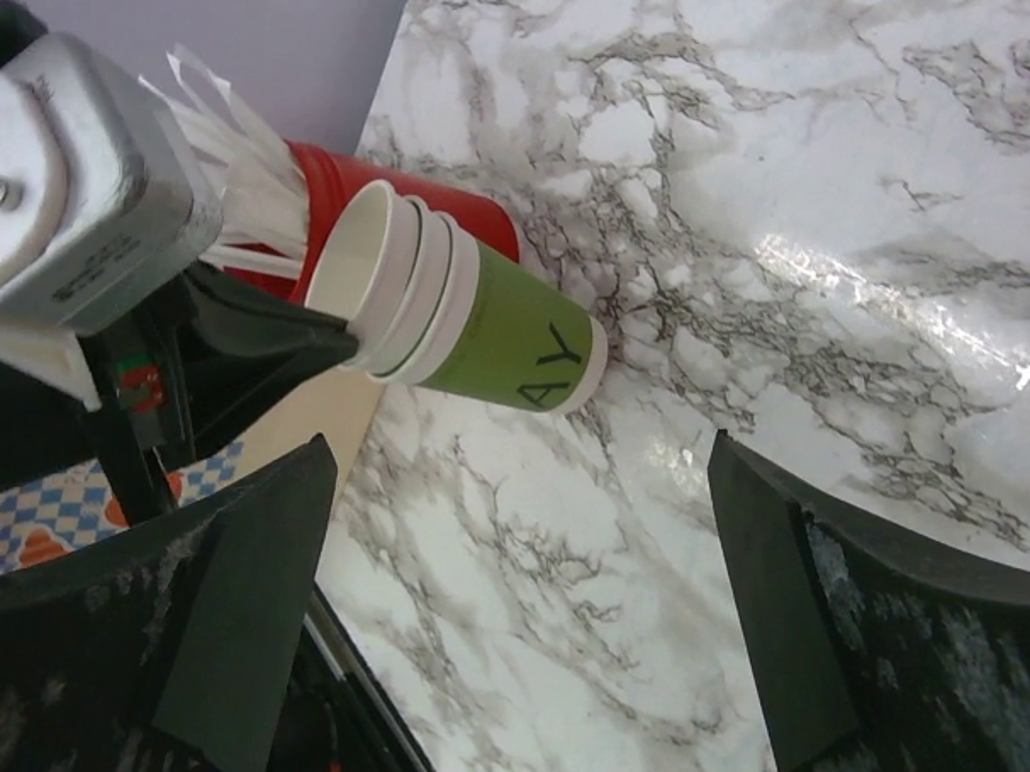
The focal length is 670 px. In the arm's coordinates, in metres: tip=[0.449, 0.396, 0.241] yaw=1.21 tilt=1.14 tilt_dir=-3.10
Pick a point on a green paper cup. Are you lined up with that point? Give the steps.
Green paper cup: pixel (506, 340)
Spot straight below the gripper: (837, 448)
Gap right in the picture ≈ -0.119 m
Gap up in the picture ≈ 0.054 m
Picture right, in the arm's axes = (cos(yaw), sin(yaw)) = (cos(1.21), sin(1.21)) = (0.353, 0.936)
Picture up, in the arm's axes = (-sin(yaw), cos(yaw)) = (-0.936, 0.353)
Move = gap right * picture right + gap up * picture up = -0.119 * (0.353, 0.936) + 0.054 * (-0.936, 0.353) = (-0.093, -0.092) m
New position = tip + move = (0.449, 0.396) + (-0.093, -0.092) = (0.356, 0.304) m
Distance to move = sqrt((-0.093)^2 + (-0.092)^2) = 0.131 m
Lined up (within 0.02 m)? 0.131 >= 0.02, so no
